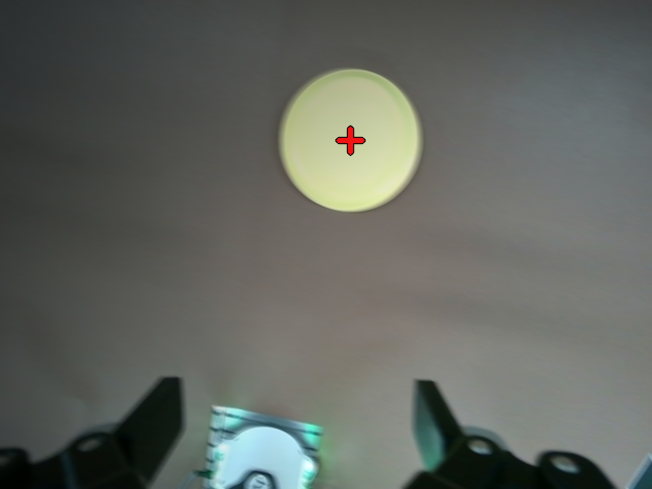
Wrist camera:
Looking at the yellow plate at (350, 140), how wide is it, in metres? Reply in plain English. The estimated width of the yellow plate at (350, 140) is 0.190 meters.
